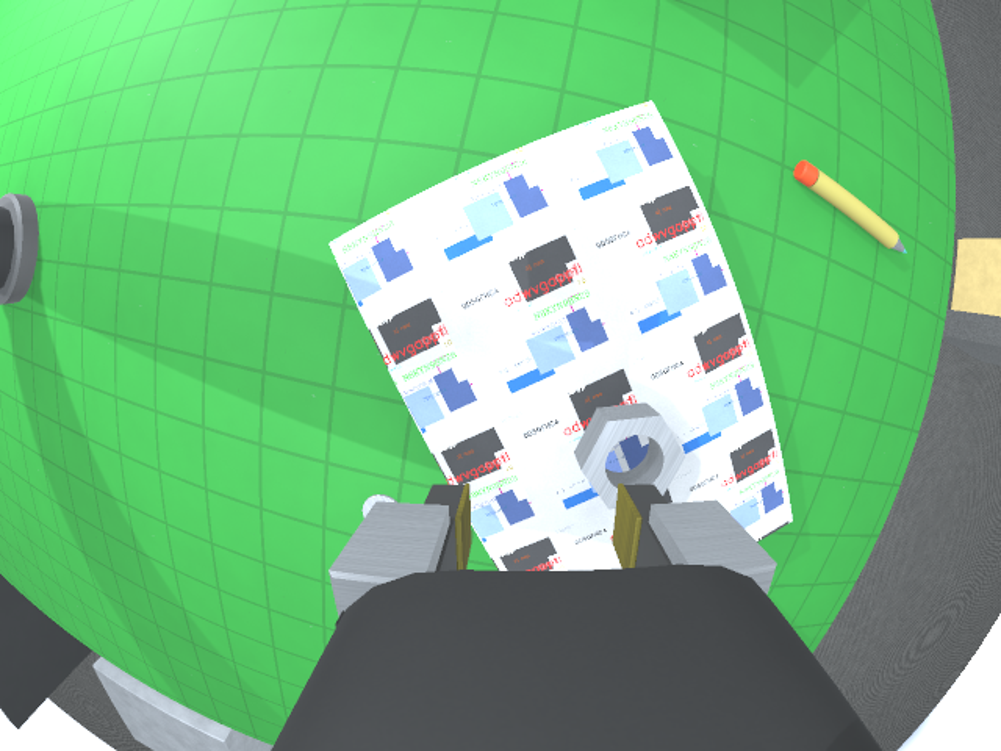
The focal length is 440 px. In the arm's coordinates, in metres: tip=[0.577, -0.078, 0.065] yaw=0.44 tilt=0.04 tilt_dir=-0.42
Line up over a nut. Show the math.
Nut: pixel (617, 427)
Where the gripper would land: (535, 465)
Gap right in the picture ≈ 0.030 m
Gap up in the picture ≈ 0.024 m
Picture right, in the arm's axes = (cos(yaw), sin(yaw)) = (cos(0.44), sin(0.44)) = (0.905, 0.426)
Picture up, in the arm's axes = (-sin(yaw), cos(yaw)) = (-0.426, 0.905)
Move = gap right × picture right + gap up × picture up = 0.030 × (0.905, 0.426) + 0.024 × (-0.426, 0.905) = (0.017, 0.035) m
Goal = tip + move = (0.577, -0.078) + (0.017, 0.035) = (0.594, -0.043) m
Length of the move = √(0.017² + 0.035²) = 0.039 m
Lined up to begin with (within 0.02 m)? 0.039 ≥ 0.02, so no
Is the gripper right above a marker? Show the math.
Marker: pixel (848, 204)
Where the gripper would land: (535, 465)
Gap right in the picture ≈ 0.174 m
Gap up in the picture ≈ 0.133 m
Picture right, in the arm's axes = (cos(yaw), sin(yaw)) = (cos(0.44), sin(0.44)) = (0.905, 0.426)
Picture up, in the arm's axes = (-sin(yaw), cos(yaw)) = (-0.426, 0.905)
Move = gap right × picture right + gap up × picture up = 0.174 × (0.905, 0.426) + 0.133 × (-0.426, 0.905) = (0.101, 0.194) m
Goal = tip + move = (0.577, -0.078) + (0.101, 0.194) = (0.678, 0.116) m
Length of the move = √(0.101² + 0.194²) = 0.219 m
Lined up (within 0.02 m)? 0.219 ≥ 0.02, so no
